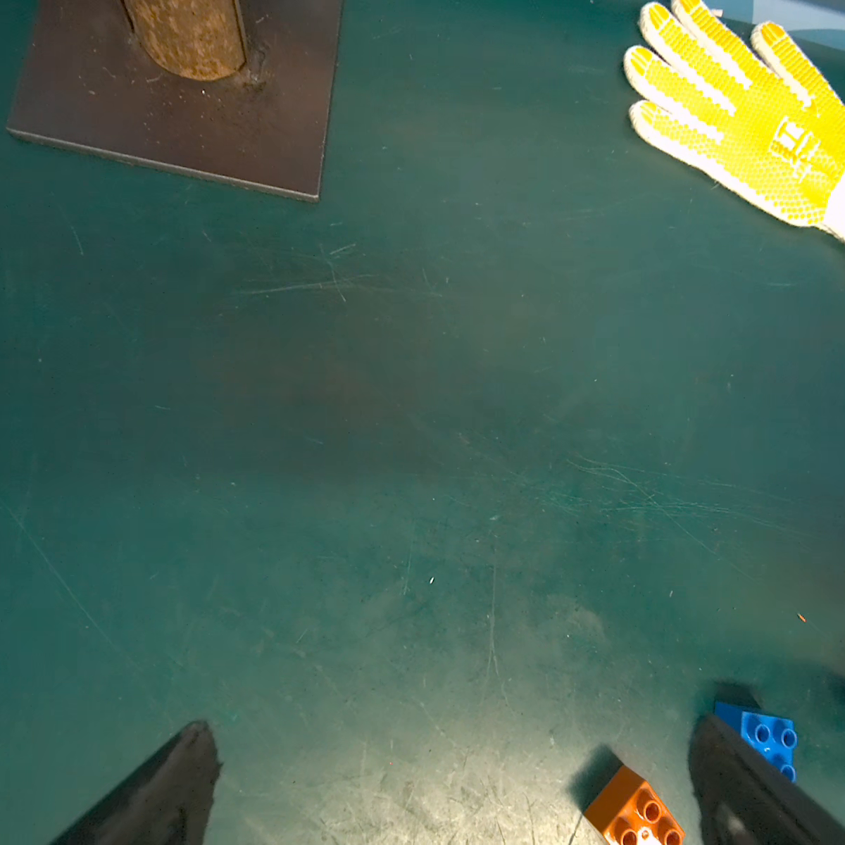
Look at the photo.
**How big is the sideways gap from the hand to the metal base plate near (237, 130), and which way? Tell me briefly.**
Roughly 11.5 cm left.

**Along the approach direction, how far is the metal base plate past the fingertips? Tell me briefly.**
Around 23.5 cm forward.

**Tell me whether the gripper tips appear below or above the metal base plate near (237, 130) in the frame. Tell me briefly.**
The gripper tips appear below the metal base plate near (237, 130) in the frame.

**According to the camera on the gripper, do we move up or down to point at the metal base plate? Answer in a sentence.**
The gripper should go up.

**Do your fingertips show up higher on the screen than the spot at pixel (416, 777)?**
Yes.

